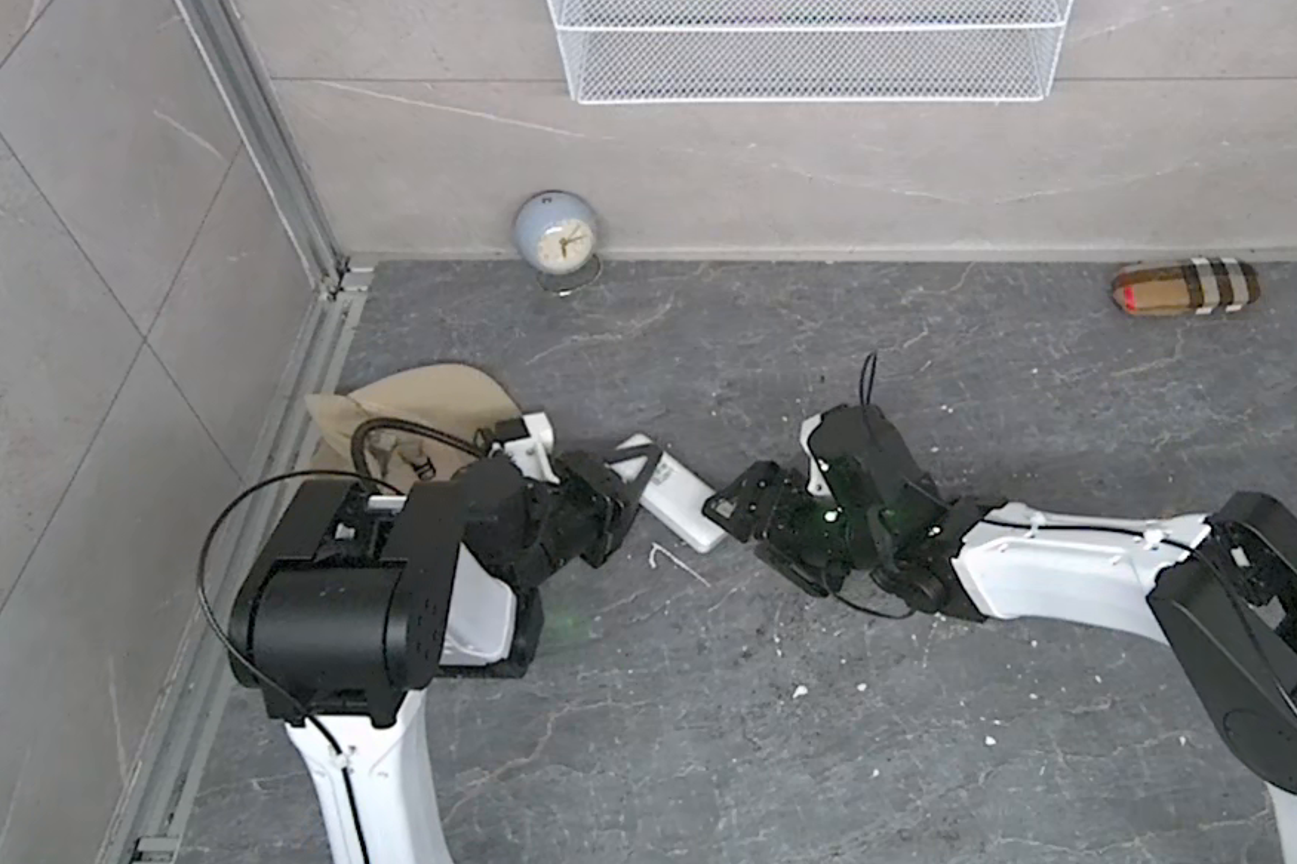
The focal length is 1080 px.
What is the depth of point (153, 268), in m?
0.956
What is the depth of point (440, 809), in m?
0.850
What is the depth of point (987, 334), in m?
1.165
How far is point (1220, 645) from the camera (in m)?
0.518
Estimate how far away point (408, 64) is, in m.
1.066
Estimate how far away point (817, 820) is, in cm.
84.8
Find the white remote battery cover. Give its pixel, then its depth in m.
(655, 549), 0.994 m
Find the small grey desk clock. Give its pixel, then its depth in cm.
(555, 233), 115.9 cm
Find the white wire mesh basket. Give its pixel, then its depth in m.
(638, 22), 0.953 m
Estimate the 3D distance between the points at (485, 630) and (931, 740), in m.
0.379
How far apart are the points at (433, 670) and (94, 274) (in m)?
0.515
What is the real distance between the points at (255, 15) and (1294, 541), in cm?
99.5
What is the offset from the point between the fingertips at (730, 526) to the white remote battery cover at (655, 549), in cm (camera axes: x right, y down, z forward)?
-7.2, 3.0, 5.7
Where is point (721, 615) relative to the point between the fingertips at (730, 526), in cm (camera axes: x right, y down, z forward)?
-0.9, 8.1, 1.6
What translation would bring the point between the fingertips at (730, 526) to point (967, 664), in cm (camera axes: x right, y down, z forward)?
20.4, 11.7, -0.9
